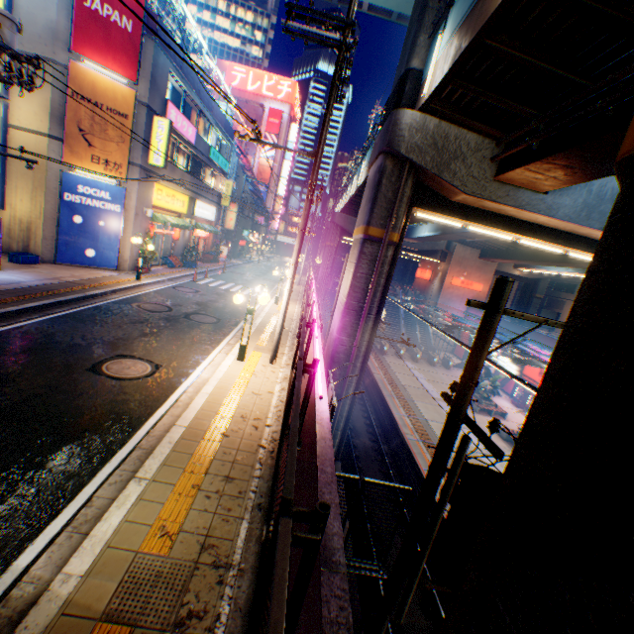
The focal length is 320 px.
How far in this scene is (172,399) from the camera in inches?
278

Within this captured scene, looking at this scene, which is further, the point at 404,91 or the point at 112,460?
the point at 404,91

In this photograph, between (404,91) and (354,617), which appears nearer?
(354,617)

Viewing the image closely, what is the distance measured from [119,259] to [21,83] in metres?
10.1

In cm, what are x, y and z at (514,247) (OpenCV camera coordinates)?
(2262, -799, 3628)

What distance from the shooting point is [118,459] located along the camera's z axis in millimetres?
5062

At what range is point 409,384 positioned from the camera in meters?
29.1

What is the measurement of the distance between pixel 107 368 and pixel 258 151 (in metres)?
63.9

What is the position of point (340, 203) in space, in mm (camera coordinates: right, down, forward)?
(3259, -15878, 44375)

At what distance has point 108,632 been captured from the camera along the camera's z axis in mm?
2844

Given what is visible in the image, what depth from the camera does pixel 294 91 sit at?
59906mm

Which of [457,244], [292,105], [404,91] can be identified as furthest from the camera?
[292,105]

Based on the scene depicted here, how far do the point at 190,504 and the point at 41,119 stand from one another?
59.8 feet

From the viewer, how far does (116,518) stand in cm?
388

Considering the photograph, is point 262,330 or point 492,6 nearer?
point 492,6

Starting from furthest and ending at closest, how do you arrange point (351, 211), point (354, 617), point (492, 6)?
point (351, 211) → point (354, 617) → point (492, 6)

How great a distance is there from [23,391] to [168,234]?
1900cm

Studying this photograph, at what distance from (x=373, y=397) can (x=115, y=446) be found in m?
23.6

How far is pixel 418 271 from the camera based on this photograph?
54.8 m

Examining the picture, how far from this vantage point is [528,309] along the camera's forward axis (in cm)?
4659

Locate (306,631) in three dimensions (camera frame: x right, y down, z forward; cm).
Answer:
(-8, 232, 234)

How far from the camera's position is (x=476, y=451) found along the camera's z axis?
792 inches

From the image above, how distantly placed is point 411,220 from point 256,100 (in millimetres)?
51242
